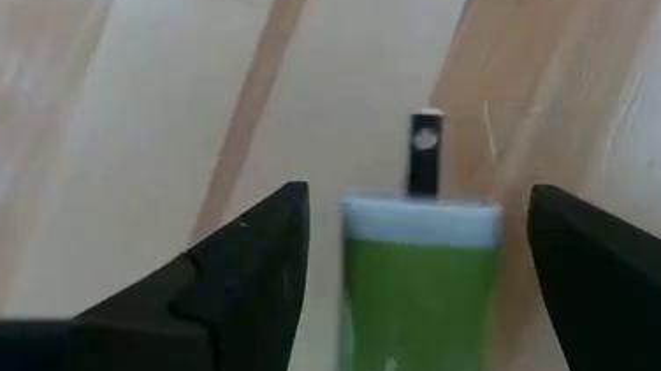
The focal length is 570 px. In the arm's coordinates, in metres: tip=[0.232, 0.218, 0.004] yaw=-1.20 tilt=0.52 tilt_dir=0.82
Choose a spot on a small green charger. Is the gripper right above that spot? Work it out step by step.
Small green charger: pixel (415, 292)
Going straight down, the gripper lands at: (419, 206)
Error right in the image ≈ 0.001 m
Error up in the image ≈ -0.014 m
Image right, in the arm's axes = (cos(yaw), sin(yaw)) = (cos(-1.20), sin(-1.20)) = (0.362, -0.932)
Image up, in the arm's axes = (-sin(yaw), cos(yaw)) = (0.932, 0.362)
Move = error right · image right + error up · image up = 0.001 · (0.362, -0.932) + (-0.014) · (0.932, 0.362) = (-0.013, -0.006) m
Goal = tip + move = (0.232, 0.218) + (-0.013, -0.006) = (0.219, 0.212) m
Length of the move = √((-0.013)² + (-0.006)²) = 0.014 m
Lined up (within 0.02 m)? 0.014 < 0.02, so yes
